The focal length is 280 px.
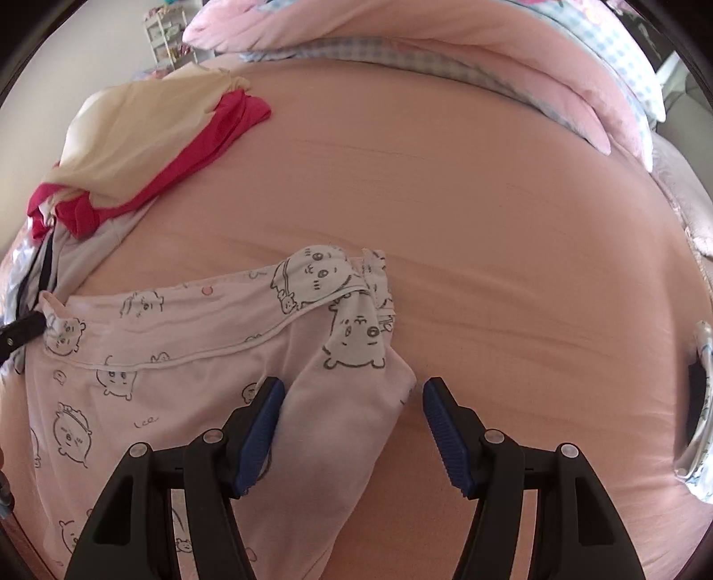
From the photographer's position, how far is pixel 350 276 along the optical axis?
0.411 ft

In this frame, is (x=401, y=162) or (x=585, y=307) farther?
(x=401, y=162)

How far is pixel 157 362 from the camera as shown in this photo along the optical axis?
0.122 meters

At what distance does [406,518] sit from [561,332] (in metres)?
0.130

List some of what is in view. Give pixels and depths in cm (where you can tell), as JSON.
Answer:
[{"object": "pink bed sheet", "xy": [489, 213], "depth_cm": 16.8}, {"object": "pink quilt", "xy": [445, 50]}]

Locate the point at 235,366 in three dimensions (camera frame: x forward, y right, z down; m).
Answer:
(0.120, -0.055, 0.027)

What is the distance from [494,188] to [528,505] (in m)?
0.215

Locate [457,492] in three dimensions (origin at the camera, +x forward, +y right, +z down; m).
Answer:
(0.095, 0.046, 0.081)

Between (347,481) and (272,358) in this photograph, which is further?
(272,358)

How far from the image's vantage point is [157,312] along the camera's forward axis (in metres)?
0.138

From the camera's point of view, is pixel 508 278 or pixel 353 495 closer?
pixel 353 495

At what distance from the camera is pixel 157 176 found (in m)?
0.182

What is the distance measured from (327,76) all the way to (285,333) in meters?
0.445

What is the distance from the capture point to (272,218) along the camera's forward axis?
6.77 inches

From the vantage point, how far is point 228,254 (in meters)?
0.159

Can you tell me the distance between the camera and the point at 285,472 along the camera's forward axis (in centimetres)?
8.8

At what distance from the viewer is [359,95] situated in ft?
0.906

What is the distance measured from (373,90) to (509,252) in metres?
0.301
